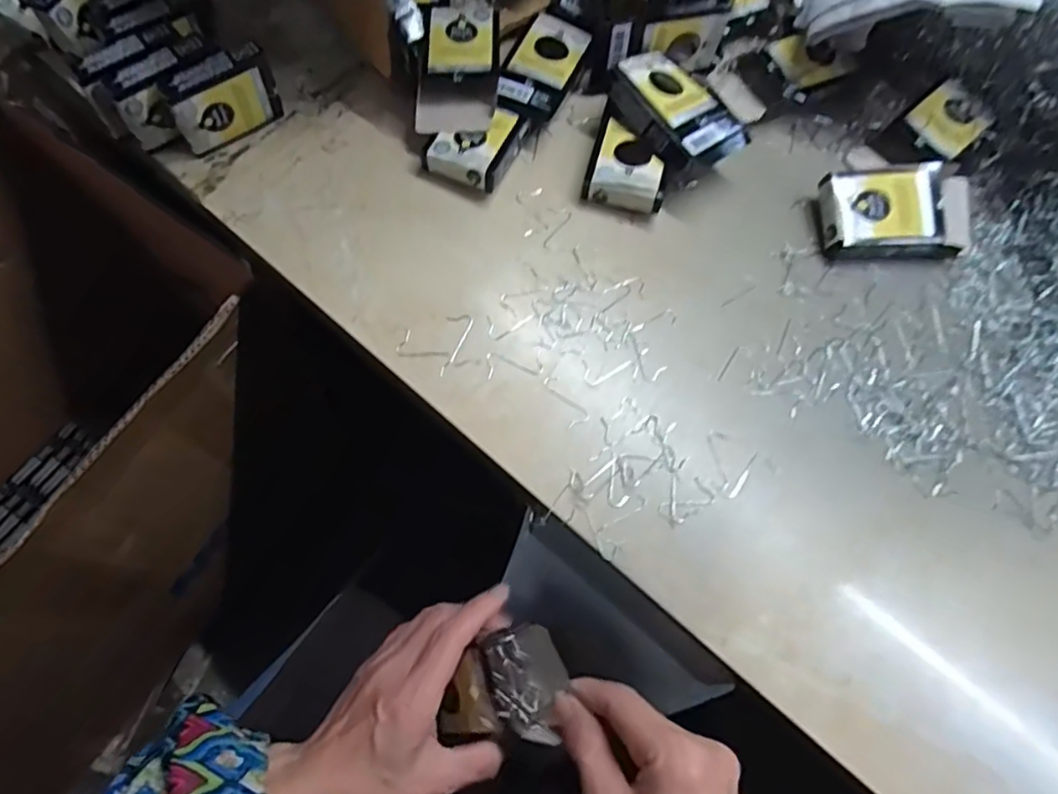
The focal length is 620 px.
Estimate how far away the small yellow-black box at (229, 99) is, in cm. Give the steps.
Edges: (173, 120), (272, 73)
Actual size ~ 7.5 cm
Size in the image = sqrt((272 - 173)**2 + (120 - 73)**2) = 110 px
Distance from the camera = focal length * actual size / size in the image = 620 * 7.5 / 110 = 42.3 cm
